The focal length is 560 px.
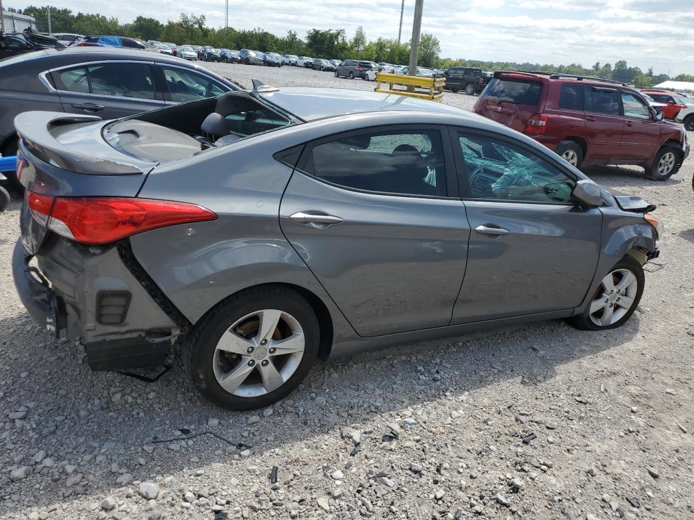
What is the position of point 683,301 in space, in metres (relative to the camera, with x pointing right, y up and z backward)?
(3.05, -0.38, -5.04)

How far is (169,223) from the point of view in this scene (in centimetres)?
246

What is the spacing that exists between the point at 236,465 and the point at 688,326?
12.6ft

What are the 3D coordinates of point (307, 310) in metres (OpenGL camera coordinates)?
(-0.21, -0.26, -2.88)

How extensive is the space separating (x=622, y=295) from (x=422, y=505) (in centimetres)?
269

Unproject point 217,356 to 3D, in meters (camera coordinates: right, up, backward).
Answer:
(-0.65, -0.48, -2.78)

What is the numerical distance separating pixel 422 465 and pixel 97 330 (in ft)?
5.45

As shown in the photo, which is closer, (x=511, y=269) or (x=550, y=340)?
(x=511, y=269)

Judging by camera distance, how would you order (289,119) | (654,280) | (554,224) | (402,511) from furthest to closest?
1. (654,280)
2. (554,224)
3. (289,119)
4. (402,511)

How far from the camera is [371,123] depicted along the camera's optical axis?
3.08 metres

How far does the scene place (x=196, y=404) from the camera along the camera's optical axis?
9.91 ft

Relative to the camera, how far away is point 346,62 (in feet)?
164

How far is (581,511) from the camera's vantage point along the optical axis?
8.40 feet

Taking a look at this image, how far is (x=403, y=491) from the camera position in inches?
101

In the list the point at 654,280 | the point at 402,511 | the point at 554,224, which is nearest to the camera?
the point at 402,511

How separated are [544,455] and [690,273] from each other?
3986 millimetres

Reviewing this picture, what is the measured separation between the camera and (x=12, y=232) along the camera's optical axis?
5.27 metres

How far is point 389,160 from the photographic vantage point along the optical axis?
3.12 m

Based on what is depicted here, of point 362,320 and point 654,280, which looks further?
point 654,280

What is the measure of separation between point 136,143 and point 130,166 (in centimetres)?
68

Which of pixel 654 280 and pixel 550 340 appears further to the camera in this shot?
pixel 654 280

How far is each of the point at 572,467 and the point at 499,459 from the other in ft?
1.21

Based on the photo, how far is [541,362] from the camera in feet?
12.5
